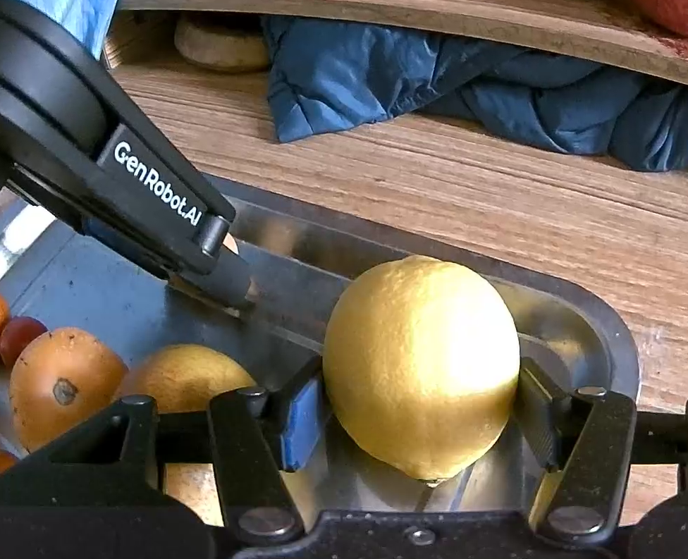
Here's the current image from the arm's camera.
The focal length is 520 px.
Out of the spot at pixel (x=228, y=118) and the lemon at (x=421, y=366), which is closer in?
lemon at (x=421, y=366)

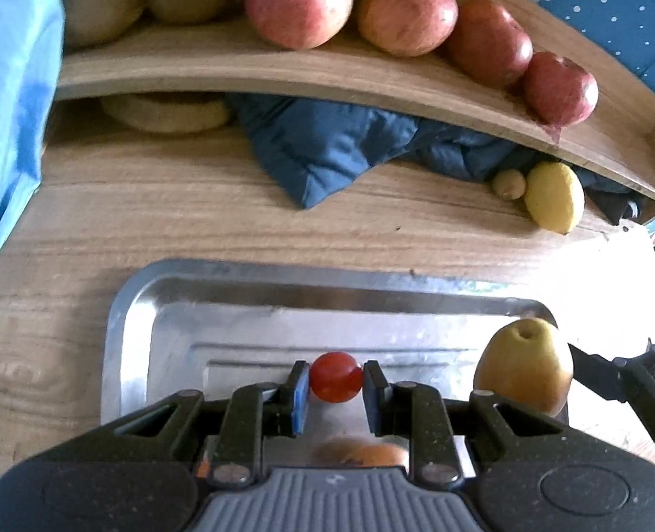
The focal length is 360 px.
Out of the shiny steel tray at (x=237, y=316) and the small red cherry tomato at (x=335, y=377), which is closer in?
small red cherry tomato

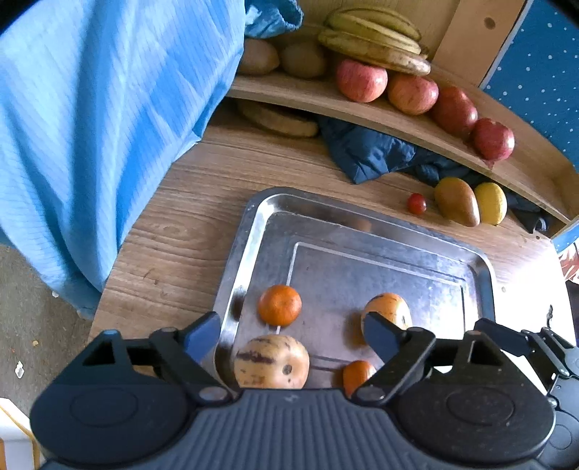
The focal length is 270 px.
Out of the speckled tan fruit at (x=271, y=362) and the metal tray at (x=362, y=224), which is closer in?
speckled tan fruit

